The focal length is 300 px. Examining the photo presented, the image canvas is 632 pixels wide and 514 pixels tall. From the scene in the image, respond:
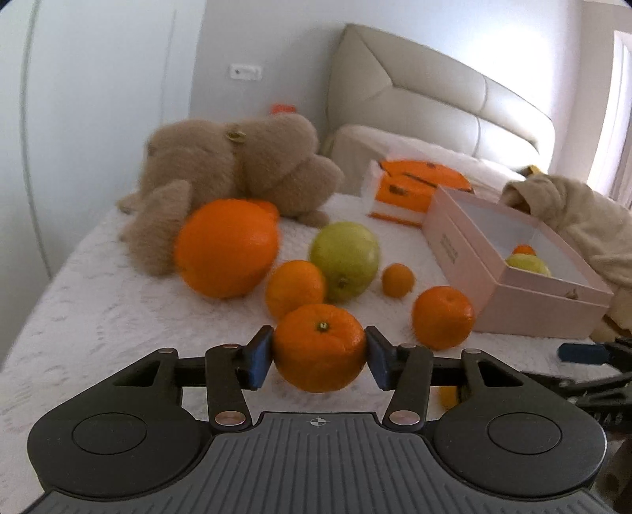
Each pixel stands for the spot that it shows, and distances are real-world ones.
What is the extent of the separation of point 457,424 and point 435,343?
0.152 m

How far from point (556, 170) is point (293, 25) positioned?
8.006ft

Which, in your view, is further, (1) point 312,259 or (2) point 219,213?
(1) point 312,259

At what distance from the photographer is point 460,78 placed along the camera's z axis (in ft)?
4.399

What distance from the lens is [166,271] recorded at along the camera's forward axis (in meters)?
0.217

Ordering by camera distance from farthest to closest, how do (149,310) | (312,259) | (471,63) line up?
(471,63), (312,259), (149,310)

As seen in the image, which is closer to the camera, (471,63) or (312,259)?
(312,259)

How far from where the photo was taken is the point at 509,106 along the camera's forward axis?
1464 millimetres

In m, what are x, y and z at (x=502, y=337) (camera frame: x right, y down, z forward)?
(0.172, 0.071, 0.227)

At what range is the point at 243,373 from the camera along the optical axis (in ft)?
0.293

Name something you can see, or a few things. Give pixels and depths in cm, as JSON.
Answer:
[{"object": "stemmed mandarin", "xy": [320, 344], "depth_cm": 11.4}, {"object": "orange package", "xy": [415, 184], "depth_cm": 37.3}, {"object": "round orange", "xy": [442, 316], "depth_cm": 19.0}, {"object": "brown plush toy", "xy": [237, 170], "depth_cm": 28.0}, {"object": "green fruit", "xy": [344, 259], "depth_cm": 21.3}]

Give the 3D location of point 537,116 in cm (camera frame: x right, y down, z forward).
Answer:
(165.6, -107.6, 154.2)

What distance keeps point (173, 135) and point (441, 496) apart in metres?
0.312

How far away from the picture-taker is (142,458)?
0.041m

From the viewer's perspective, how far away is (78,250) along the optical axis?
218 mm

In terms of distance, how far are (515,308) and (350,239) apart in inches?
6.28

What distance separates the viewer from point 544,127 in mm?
1591

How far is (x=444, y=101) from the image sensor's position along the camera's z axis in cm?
141.7
